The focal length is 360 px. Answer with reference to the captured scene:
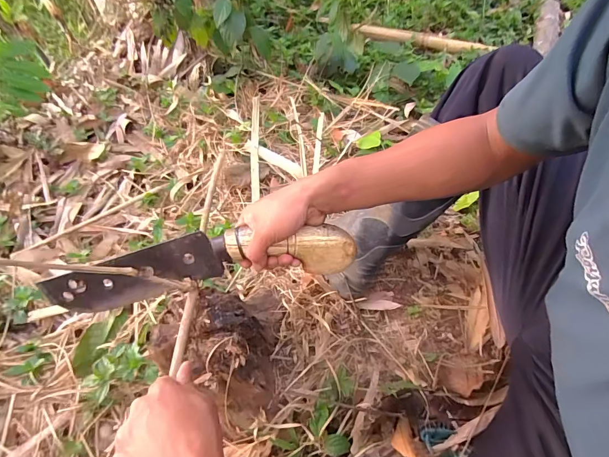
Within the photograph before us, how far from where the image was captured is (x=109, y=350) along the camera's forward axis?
67.3 centimetres

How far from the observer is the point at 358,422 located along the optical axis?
545 millimetres

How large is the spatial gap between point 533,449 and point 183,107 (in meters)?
1.137

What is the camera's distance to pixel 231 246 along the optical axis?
0.428 m

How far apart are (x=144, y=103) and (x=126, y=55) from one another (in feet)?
1.078

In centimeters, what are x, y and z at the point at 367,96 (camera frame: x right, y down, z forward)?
(18.7, -39.1, 103.8)

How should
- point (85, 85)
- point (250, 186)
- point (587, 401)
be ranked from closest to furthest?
point (587, 401) < point (250, 186) < point (85, 85)

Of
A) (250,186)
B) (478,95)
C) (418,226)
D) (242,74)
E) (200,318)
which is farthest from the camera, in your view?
(242,74)

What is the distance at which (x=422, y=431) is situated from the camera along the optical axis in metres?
0.534

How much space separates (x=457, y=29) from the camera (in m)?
1.345

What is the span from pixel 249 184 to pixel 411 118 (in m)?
0.495

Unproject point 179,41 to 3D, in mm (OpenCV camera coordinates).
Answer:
(-443, -667, 1279)

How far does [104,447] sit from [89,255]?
413 mm

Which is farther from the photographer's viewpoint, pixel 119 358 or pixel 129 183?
pixel 129 183

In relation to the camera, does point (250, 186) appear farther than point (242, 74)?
No

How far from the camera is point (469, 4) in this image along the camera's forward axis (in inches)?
54.21

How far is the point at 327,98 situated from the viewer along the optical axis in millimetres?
1070

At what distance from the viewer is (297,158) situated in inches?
39.73

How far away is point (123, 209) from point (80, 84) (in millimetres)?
793

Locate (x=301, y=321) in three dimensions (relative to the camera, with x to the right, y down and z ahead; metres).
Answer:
(-0.004, 0.162, 0.627)

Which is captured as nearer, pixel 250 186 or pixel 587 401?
pixel 587 401

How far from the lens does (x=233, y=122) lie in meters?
1.099

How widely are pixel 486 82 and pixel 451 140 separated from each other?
20.8 cm
